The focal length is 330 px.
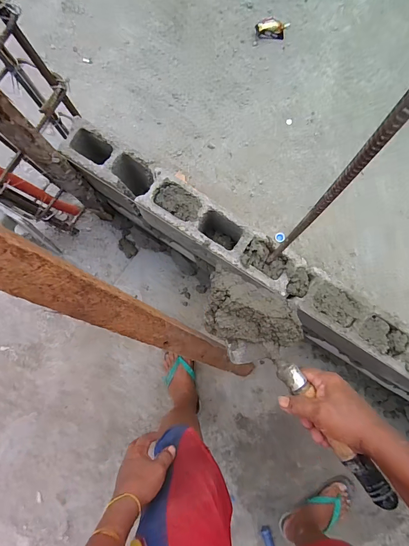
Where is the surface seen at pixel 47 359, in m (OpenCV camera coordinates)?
(-0.542, 0.297, 1.127)

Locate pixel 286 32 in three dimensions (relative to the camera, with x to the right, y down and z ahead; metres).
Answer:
(0.319, -0.936, 1.274)

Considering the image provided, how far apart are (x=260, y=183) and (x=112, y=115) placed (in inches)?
23.87

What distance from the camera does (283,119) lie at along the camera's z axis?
4.038ft

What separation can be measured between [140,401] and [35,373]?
0.38 meters

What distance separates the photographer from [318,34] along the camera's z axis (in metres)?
1.28

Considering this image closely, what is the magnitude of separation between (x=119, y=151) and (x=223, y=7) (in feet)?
3.21

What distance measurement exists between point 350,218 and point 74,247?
99.1 centimetres

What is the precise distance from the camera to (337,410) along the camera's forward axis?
0.39 meters

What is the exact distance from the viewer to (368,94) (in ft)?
3.95

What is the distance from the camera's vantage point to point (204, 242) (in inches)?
27.40

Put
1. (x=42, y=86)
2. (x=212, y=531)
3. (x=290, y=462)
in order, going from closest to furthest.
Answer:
(x=212, y=531)
(x=42, y=86)
(x=290, y=462)

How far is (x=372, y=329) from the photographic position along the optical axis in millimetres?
675

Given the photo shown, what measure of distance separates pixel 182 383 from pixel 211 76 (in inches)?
44.48

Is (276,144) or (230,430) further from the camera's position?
(276,144)

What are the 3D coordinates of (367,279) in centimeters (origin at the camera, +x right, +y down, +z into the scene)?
(56.9, 2.4, 114.2)

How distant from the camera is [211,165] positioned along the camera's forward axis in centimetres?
121.2

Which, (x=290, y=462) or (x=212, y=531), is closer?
(x=212, y=531)

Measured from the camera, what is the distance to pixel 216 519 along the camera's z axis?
0.51 m

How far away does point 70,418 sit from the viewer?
3.588 ft

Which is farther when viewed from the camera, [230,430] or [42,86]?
[230,430]

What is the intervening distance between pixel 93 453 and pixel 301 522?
26.49 inches

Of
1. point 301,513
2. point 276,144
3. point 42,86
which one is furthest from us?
point 276,144
